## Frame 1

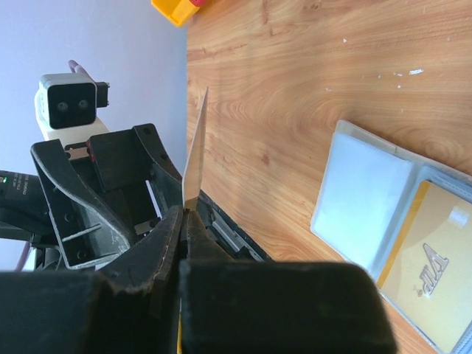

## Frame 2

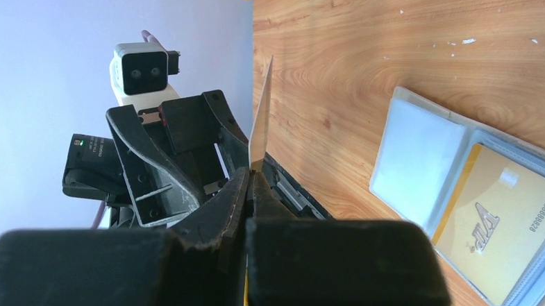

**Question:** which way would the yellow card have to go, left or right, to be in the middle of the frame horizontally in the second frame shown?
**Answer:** left

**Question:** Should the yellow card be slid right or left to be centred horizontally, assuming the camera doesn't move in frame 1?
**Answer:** left

